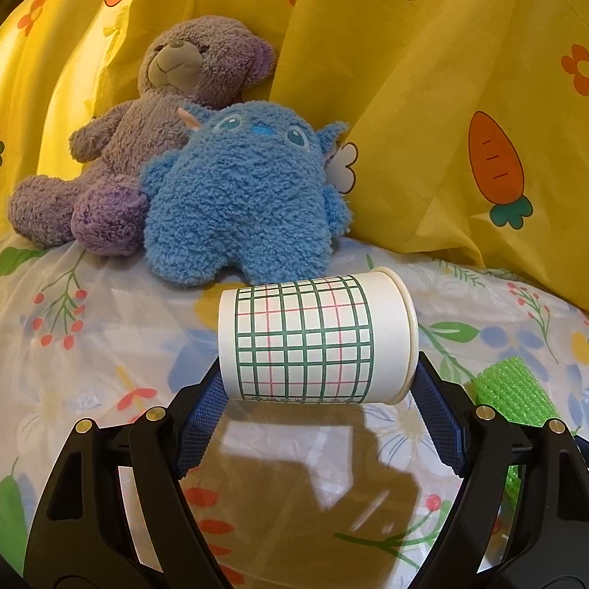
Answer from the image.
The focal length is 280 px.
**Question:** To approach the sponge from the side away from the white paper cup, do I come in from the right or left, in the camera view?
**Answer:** Right.

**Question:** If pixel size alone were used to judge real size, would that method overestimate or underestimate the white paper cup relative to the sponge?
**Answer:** Overestimate.

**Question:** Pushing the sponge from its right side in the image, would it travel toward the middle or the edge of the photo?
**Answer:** The middle.

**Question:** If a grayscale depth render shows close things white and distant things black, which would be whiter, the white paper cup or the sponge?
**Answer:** The white paper cup.

